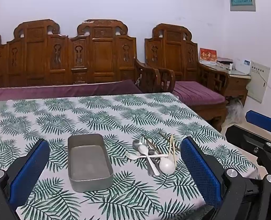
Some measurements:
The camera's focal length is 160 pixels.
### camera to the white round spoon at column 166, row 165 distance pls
49.9 cm.

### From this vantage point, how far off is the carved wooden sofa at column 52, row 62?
141.2 cm.

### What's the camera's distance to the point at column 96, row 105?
88.9 cm.

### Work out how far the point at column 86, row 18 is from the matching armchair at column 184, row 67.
123.3 cm.

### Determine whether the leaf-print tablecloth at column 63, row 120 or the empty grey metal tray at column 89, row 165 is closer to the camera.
The empty grey metal tray.

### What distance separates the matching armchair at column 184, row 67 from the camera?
183.0 cm.

